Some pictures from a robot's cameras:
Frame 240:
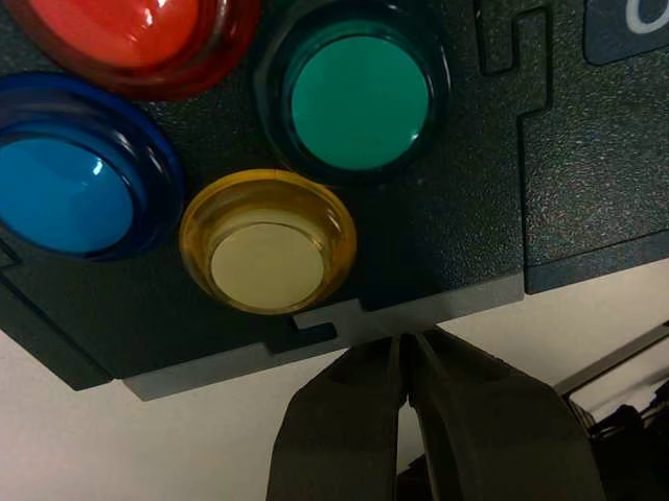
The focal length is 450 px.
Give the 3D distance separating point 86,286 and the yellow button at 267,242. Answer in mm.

42 millimeters

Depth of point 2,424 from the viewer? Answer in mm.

269 millimeters

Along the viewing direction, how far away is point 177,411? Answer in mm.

274 millimeters

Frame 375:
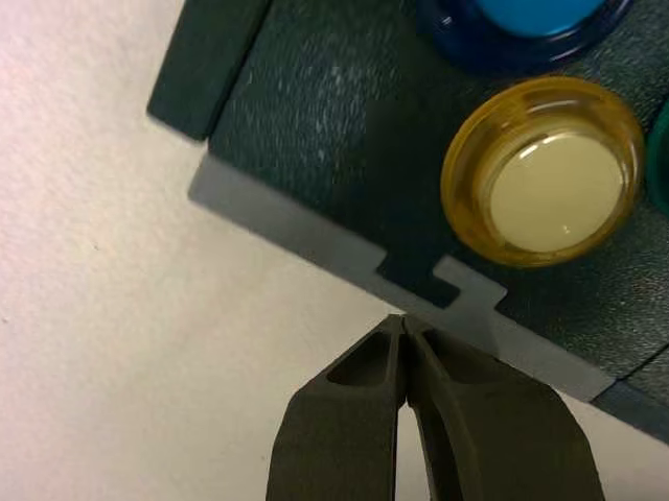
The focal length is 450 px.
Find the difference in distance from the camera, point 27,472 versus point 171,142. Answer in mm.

114 millimeters

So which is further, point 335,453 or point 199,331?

point 199,331

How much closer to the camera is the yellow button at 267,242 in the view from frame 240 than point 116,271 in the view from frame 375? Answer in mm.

124 millimeters

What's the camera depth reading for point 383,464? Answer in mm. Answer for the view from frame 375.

68 millimeters

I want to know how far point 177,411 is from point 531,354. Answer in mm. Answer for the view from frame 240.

213 millimeters

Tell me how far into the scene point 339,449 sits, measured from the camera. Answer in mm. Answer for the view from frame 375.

70 millimeters

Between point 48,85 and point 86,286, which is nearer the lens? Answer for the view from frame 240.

point 48,85

